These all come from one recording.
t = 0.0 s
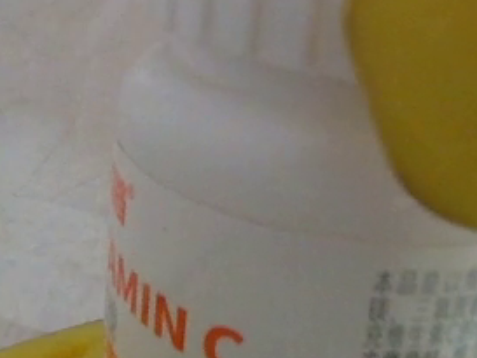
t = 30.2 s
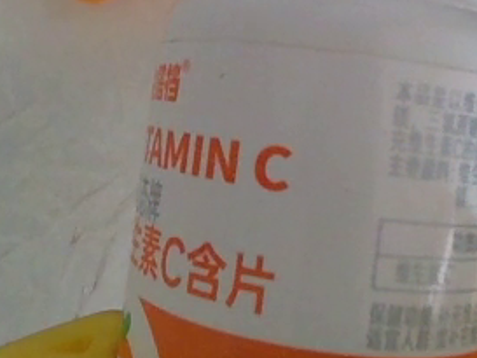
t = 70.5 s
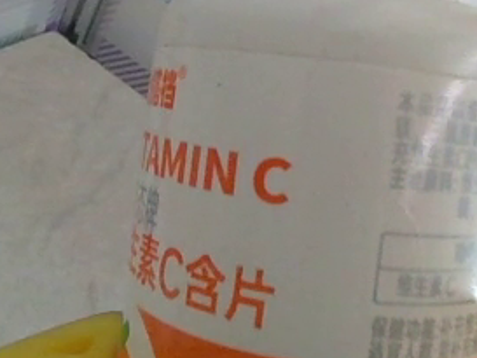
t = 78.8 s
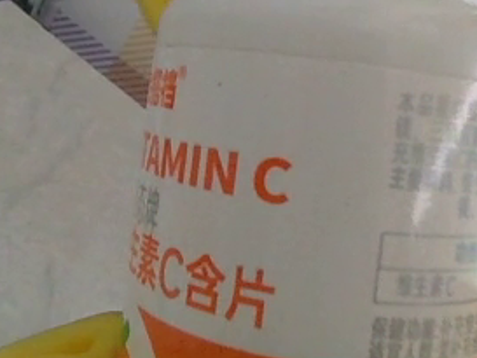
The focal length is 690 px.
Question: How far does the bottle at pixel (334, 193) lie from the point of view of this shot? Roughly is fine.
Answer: about 7 centimeters

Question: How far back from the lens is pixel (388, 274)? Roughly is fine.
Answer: about 7 centimeters

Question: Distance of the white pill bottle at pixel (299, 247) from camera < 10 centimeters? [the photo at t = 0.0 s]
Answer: yep

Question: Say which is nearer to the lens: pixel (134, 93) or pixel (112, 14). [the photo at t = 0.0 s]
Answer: pixel (134, 93)

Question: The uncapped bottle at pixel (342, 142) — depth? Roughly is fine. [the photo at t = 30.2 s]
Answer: about 7 centimeters

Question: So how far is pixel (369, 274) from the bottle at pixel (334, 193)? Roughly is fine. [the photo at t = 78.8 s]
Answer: about 1 centimeter

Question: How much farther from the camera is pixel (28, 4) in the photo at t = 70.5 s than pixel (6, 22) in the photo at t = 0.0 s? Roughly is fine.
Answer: 36 centimeters

